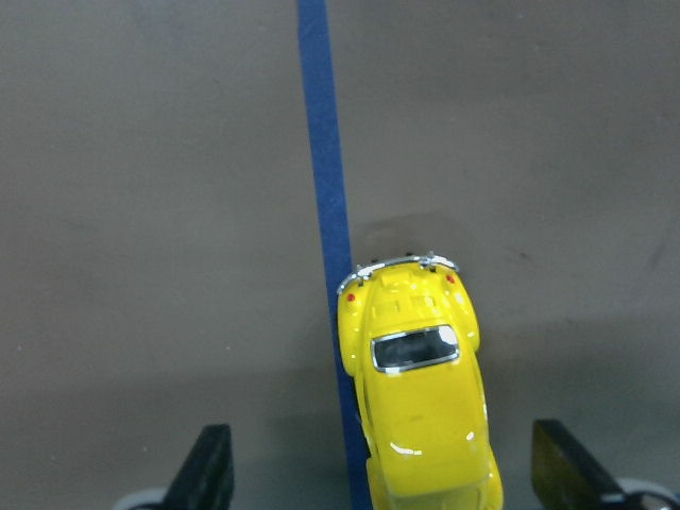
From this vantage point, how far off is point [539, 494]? 14.2 centimeters.
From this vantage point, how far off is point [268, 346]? 18.3 centimeters.
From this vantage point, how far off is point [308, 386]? 18.7 centimeters.
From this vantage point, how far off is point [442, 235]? 17.3 centimeters.
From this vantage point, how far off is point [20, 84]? 16.0 centimeters.
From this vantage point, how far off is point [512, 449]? 19.4 centimeters.
